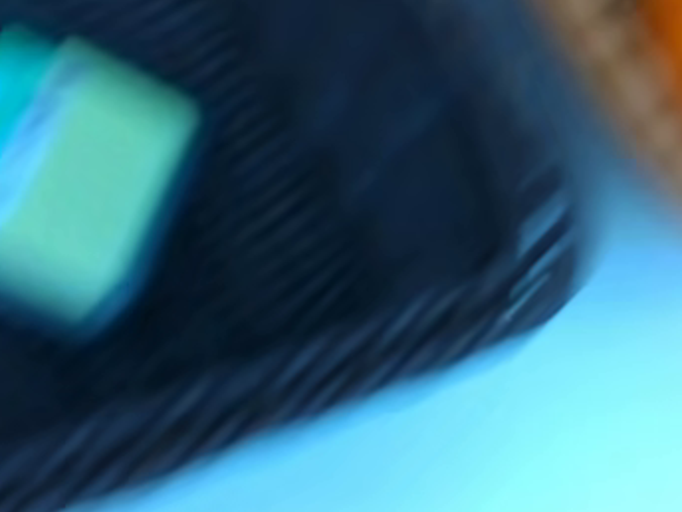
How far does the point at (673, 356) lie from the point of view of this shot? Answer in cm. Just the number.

34.3

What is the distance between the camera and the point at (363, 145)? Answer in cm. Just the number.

31.4

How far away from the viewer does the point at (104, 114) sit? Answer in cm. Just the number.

30.4

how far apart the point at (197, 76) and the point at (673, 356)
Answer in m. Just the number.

0.159

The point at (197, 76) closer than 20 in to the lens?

Yes.

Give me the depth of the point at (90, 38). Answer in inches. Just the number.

13.9

